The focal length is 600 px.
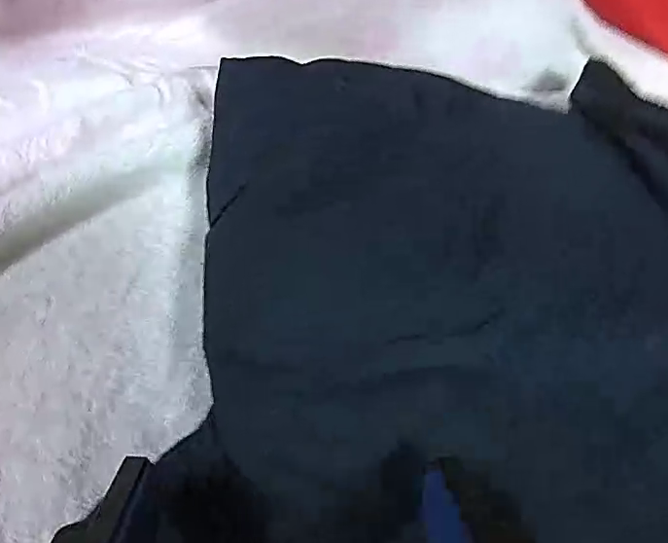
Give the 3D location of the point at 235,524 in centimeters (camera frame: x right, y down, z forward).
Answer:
(-2.2, 5.8, 12.8)

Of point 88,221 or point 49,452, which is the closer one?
point 49,452

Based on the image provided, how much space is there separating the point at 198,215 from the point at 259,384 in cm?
9.2

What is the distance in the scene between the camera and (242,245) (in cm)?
15.7

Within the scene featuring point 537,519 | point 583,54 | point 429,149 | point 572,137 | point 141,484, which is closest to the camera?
point 141,484

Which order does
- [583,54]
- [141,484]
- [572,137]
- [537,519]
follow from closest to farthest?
[141,484], [537,519], [572,137], [583,54]

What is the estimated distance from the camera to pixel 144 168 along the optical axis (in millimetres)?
217

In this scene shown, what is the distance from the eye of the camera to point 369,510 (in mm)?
128

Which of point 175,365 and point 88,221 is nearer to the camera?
point 175,365

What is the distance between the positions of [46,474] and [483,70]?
1.027ft

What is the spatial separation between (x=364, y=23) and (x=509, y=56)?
9.3cm

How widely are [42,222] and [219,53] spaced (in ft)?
0.55

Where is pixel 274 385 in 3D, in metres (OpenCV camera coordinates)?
(-0.014, 0.027, 0.139)

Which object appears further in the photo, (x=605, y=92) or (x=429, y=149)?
(x=605, y=92)

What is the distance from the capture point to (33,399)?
0.501 feet

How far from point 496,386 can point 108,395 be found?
0.351 feet

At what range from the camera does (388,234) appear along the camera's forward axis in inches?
6.30

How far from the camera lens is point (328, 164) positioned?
0.571 feet

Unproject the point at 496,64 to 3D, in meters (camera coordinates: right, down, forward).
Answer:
(0.100, -0.127, 0.342)

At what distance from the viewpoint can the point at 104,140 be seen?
223mm

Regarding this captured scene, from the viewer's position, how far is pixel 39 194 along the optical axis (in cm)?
19.8

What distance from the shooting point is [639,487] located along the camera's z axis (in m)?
0.14

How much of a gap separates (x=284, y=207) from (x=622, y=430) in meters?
0.11
